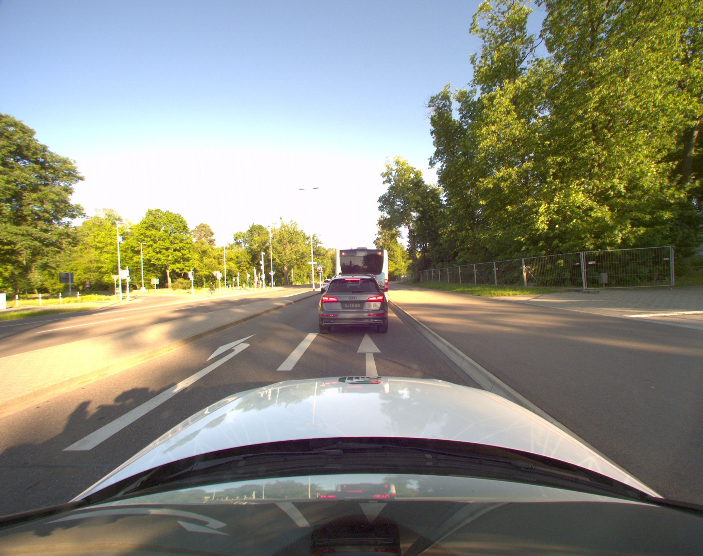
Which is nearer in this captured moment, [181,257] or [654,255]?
[654,255]

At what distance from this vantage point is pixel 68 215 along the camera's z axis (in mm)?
28745

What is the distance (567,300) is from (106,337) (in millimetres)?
15516

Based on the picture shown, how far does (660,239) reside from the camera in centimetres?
1423

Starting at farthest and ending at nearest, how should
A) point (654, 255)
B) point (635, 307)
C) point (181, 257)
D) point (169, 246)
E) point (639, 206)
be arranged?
1. point (181, 257)
2. point (169, 246)
3. point (654, 255)
4. point (639, 206)
5. point (635, 307)

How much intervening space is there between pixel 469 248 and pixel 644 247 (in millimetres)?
15678

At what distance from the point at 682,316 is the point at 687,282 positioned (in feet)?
44.5

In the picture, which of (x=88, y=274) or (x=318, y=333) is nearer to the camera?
(x=318, y=333)

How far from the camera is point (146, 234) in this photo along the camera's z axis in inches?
2516

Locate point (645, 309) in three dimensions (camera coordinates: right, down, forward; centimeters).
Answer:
(827, 94, 752)

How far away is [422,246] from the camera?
47.5 meters

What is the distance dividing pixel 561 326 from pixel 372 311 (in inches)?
173

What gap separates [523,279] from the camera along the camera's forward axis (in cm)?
1754

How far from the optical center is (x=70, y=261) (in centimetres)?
2713

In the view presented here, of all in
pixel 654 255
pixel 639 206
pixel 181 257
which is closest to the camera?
pixel 639 206

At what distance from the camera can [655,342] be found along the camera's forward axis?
4505mm

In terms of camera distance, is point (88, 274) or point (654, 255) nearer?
point (654, 255)

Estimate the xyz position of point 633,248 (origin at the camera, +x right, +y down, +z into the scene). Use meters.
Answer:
(14.83, -1.50, 14.10)

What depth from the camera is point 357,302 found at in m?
6.68

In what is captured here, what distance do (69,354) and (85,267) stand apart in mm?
93097

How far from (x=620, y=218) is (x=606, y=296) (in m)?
7.77

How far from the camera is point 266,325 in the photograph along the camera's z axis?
8.77 metres

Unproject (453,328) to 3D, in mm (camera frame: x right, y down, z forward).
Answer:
(2478, 1299, 6692)
